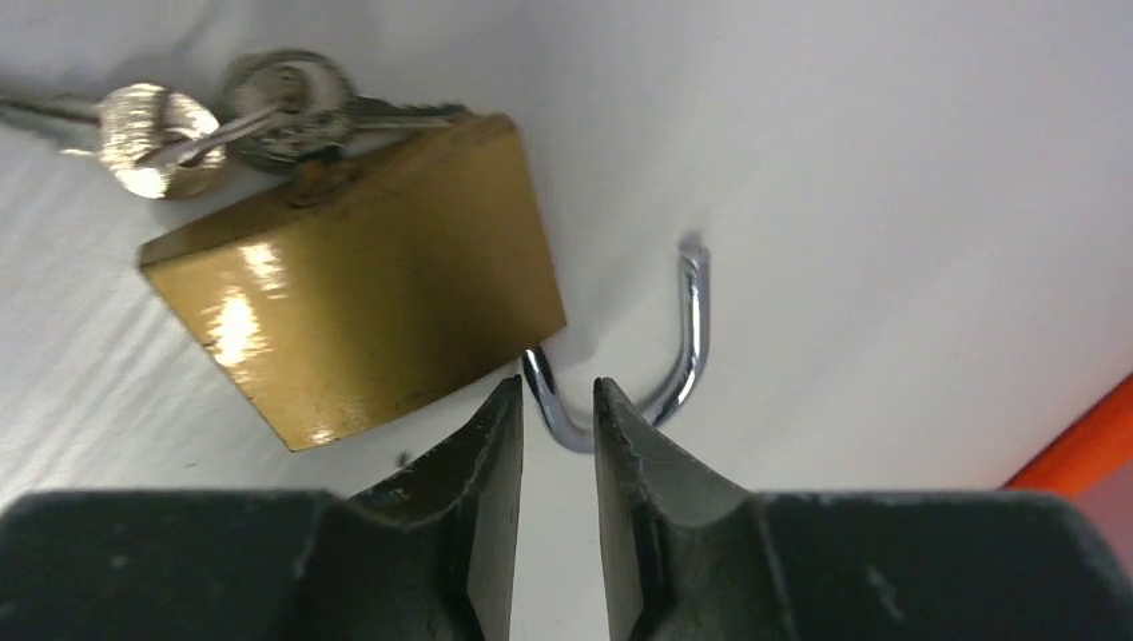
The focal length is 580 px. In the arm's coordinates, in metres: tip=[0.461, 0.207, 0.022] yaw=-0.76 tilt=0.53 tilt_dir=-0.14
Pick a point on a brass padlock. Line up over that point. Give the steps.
Brass padlock: at (360, 287)
Spot straight below the gripper: (540, 364)
Gap right in the image: about -0.043 m
Gap up in the image: about 0.046 m
Image right, in the arm's axes = (cos(yaw), sin(yaw)) = (cos(-0.76), sin(-0.76)) = (0.725, -0.689)
Image up, in the arm's axes = (-sin(yaw), cos(yaw)) = (0.689, 0.725)
Move = gap right * image right + gap up * image up = -0.043 * (0.725, -0.689) + 0.046 * (0.689, 0.725) = (0.001, 0.063) m
New position = tip + move = (0.461, 0.207) + (0.001, 0.063) = (0.462, 0.270) m
Length of the move = sqrt(0.001^2 + 0.063^2) = 0.063 m
Lined up already (within 0.02 m)? 0.063 >= 0.02, so no
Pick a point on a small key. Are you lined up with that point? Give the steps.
Small key: at (293, 79)
Spot straight below the gripper: (540, 364)
Gap right in the image: about -0.045 m
Gap up in the image: about 0.077 m
Image right, in the arm's axes = (cos(yaw), sin(yaw)) = (cos(-0.76), sin(-0.76)) = (0.725, -0.689)
Image up, in the arm's axes = (-sin(yaw), cos(yaw)) = (0.689, 0.725)
Move = gap right * image right + gap up * image up = -0.045 * (0.725, -0.689) + 0.077 * (0.689, 0.725) = (0.020, 0.087) m
New position = tip + move = (0.461, 0.207) + (0.020, 0.087) = (0.481, 0.294) m
Length of the move = sqrt(0.020^2 + 0.087^2) = 0.089 m
Lined up (within 0.02 m)? 0.089 >= 0.02, so no
